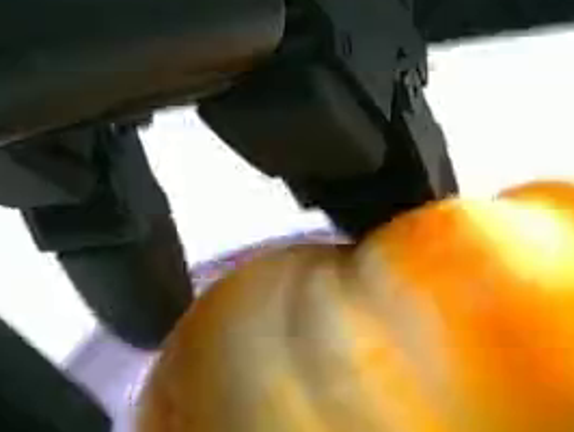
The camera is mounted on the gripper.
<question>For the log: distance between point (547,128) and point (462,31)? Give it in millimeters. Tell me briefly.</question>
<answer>The direct distance between point (547,128) and point (462,31) works out to 429 millimeters.</answer>
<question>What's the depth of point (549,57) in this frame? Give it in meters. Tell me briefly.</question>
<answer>From the viewpoint of this photo, point (549,57) is 0.502 meters away.</answer>
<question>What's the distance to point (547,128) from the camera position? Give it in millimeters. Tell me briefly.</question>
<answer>Relative to the camera, point (547,128) sits at a depth of 418 millimeters.</answer>
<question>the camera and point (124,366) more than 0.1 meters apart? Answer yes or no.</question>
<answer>Yes</answer>
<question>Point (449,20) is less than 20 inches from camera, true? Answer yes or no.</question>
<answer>No</answer>
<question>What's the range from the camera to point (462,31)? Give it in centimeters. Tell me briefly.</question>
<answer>In this image, the depth of point (462,31) is roughly 82.4 centimeters.</answer>
